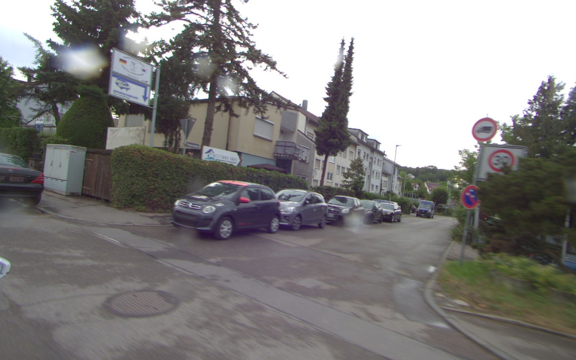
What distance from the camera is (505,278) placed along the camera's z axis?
540 centimetres

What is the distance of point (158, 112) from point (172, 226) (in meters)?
5.04

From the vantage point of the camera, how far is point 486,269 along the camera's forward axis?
20.1 feet

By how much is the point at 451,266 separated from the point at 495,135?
3.31m

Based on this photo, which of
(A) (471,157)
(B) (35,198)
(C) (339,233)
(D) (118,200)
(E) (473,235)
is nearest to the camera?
(B) (35,198)

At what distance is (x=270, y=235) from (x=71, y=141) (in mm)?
9379

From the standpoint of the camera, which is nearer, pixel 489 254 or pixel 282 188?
pixel 489 254

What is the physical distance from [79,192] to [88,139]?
111 inches

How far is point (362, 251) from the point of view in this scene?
847 cm

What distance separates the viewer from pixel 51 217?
23.1 ft

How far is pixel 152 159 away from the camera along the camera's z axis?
30.1ft

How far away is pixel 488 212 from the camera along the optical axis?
6.25m

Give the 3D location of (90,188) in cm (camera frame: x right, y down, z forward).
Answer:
(-700, 30, 1057)

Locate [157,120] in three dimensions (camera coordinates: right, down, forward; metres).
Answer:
(-5.04, -2.20, 11.58)

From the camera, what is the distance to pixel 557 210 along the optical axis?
196 inches

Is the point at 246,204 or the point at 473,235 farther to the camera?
the point at 473,235

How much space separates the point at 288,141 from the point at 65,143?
53.8 ft

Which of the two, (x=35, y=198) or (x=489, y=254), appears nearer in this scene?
(x=489, y=254)

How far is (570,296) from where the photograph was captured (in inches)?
181

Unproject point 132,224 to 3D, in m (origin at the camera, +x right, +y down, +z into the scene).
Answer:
(-3.99, 1.09, 7.65)

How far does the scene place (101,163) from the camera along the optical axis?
1031 cm

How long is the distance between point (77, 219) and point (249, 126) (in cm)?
1390

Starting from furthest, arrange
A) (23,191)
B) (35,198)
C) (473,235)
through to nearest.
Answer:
(473,235) → (35,198) → (23,191)
